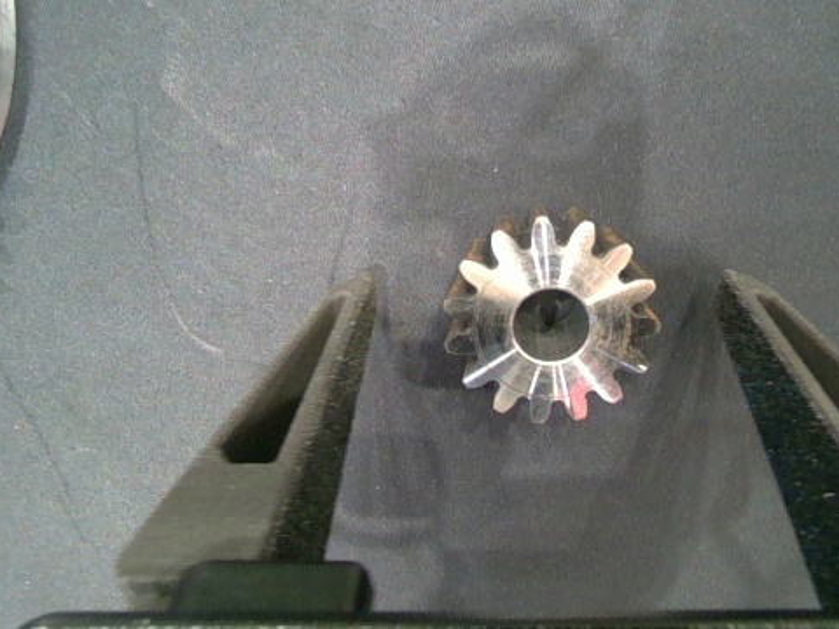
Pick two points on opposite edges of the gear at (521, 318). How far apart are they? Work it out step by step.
Actual size: about 4.0 cm
Endpoints: (453, 324), (648, 307)
Size in pixels = sqrt((648 - 453)^2 + (324 - 307)^2) = 196 px
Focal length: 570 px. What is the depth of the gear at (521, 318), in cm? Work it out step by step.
Depth = focal length * actual size / size in pixels = 570 * 4.0 / 196 = 11.6 cm
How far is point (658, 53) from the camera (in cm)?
11.8
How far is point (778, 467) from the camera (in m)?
0.096
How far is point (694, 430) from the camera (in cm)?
14.4
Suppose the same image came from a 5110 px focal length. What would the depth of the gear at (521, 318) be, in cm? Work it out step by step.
Depth = focal length * actual size / size in pixels = 5110 * 4.0 / 196 = 104.3 cm
